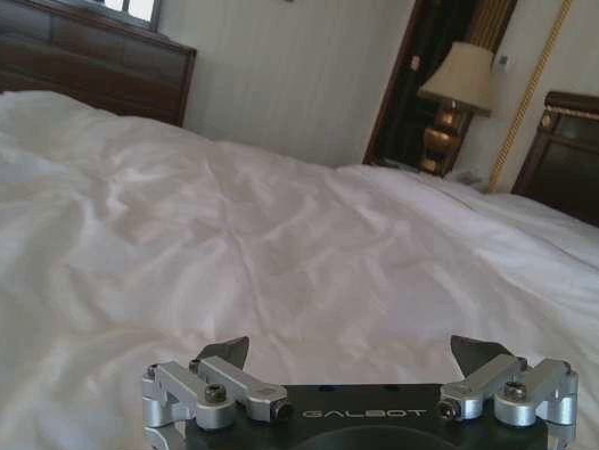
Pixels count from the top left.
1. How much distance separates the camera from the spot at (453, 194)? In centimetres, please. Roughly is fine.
132 cm
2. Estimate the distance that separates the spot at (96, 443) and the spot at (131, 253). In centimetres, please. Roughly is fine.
29 cm
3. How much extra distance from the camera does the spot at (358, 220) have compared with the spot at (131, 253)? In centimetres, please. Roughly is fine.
45 cm
